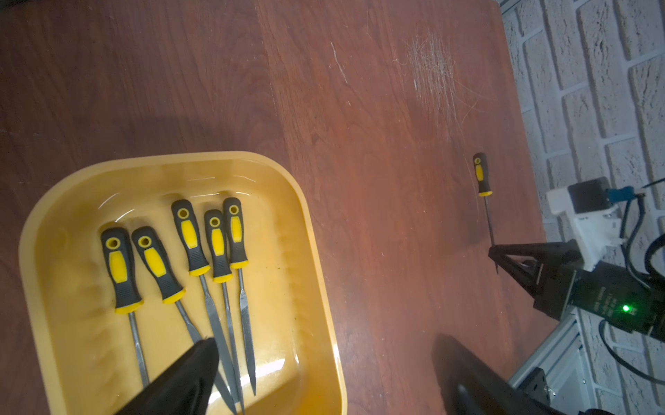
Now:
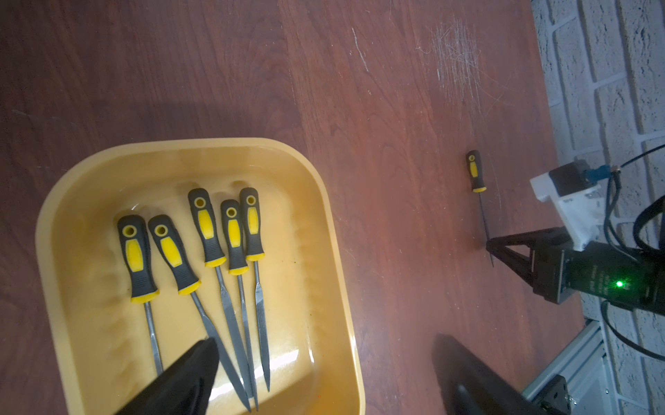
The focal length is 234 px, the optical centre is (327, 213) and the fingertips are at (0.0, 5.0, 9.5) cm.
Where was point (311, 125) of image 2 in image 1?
[293, 135]
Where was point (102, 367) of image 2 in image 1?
[86, 377]
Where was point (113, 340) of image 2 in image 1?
[97, 350]
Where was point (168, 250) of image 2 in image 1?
[152, 261]
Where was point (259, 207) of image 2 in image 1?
[242, 216]
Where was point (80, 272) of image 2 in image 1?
[64, 285]
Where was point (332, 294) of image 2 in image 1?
[314, 299]
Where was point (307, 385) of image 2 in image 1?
[293, 387]
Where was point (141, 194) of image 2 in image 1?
[124, 206]
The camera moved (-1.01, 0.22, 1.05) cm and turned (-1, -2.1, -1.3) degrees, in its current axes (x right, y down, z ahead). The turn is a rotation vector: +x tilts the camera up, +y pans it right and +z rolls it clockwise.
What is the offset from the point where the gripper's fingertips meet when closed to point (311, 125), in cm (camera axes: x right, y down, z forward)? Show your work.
Match in image 1: (293, 135)
Lens distortion: small
With the camera's turn undone = (293, 135) rotated by (1, 2.1, 1.3) degrees = (303, 130)
Shift in x = 303 − 311 = -8 px, too small to triangulate
Estimated depth ≈ 26.2 cm
Right of the camera ≈ -1.7 cm
Down from the camera ≈ -9.3 cm
From the fingertips = (right, down, depth) − fingertips = (-1.7, -9.3, 26.2) − (0.0, 5.0, 9.5) = (-1.7, -14.3, 16.7) cm
Is that point where the fingertips would close? no
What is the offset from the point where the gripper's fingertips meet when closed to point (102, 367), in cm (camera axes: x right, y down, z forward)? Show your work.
Match in image 1: (86, 377)
Lens distortion: small
With the camera's turn undone = (86, 377) rotated by (1, 2.1, 1.3) degrees = (102, 360)
Shift in y = 360 − 367 = -7 px, too small to triangulate
Estimated depth ≈ 14.3 cm
Right of the camera ≈ -13.9 cm
Down from the camera ≈ 8.8 cm
From the fingertips = (right, down, depth) − fingertips = (-13.9, 8.8, 14.3) − (0.0, 5.0, 9.5) = (-13.9, 3.8, 4.8) cm
Is that point where the fingertips would close? no
